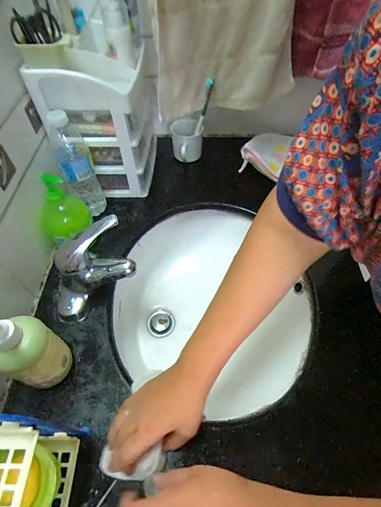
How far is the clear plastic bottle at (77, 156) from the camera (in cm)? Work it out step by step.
Opposite edges: (56, 109), (95, 216)
Real size ~ 22.4 cm
Size in the image = sqrt((95 - 56)**2 + (216 - 109)**2) = 114 px
Focal length ~ 290 px
Distance from the camera = focal length * real size / size in the image = 290 * 22.4 / 114 = 57.0 cm
